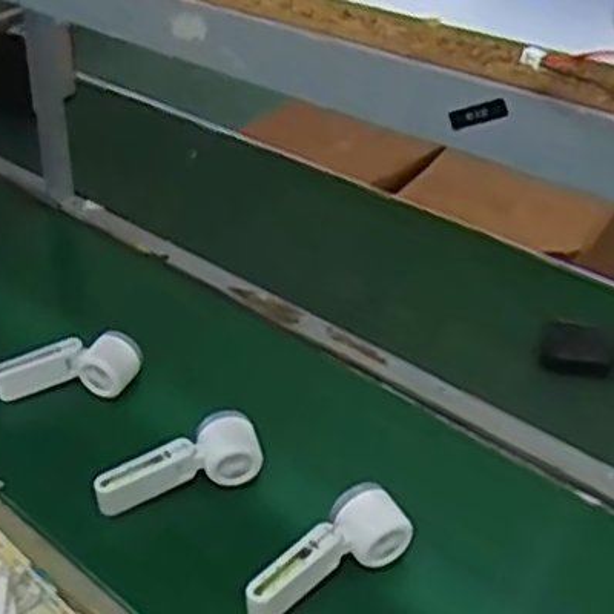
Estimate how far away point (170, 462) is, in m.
0.886
